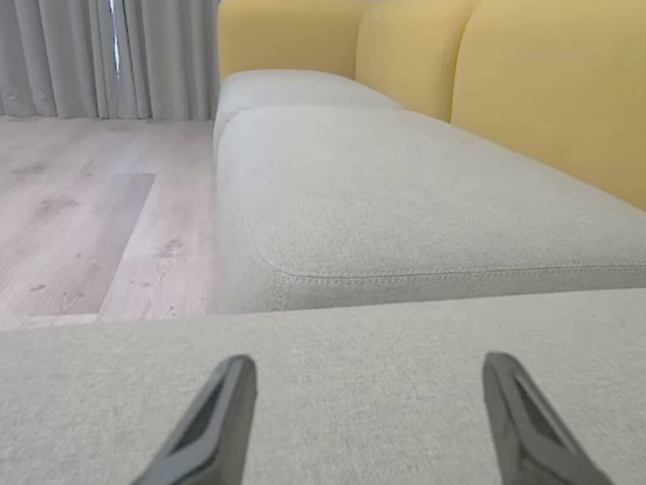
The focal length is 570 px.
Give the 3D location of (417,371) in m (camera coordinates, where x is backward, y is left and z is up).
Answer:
(-0.288, -0.049, -0.067)

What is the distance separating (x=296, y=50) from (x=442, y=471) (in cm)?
267.5

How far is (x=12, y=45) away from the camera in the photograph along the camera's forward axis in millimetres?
3340

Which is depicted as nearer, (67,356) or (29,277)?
(67,356)

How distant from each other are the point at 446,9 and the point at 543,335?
60.56 inches

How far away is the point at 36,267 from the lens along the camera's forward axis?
141.1cm

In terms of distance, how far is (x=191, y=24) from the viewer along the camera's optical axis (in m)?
3.45

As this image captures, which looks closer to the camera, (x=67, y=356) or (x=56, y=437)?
(x=56, y=437)

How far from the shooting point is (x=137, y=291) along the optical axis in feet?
4.24

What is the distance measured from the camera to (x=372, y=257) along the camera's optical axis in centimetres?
56.4

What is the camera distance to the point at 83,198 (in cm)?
194.5

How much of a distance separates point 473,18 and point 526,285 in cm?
114.6

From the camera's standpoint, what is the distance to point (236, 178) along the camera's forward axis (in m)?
0.91

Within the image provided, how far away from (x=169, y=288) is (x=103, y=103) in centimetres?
252.5

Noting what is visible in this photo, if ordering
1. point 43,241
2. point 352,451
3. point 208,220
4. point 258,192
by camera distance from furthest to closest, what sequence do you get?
point 208,220 → point 43,241 → point 258,192 → point 352,451

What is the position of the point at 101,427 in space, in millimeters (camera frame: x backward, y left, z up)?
(-245, 95, -80)

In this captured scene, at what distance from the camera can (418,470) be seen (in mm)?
214

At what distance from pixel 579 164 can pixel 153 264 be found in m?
0.99

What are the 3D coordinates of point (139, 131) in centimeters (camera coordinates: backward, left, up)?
(-313.0, 93.5, 55.8)

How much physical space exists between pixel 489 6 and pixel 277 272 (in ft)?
3.78

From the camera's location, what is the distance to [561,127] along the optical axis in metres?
1.06

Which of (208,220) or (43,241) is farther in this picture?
(208,220)

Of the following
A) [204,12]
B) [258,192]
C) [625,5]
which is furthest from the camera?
[204,12]
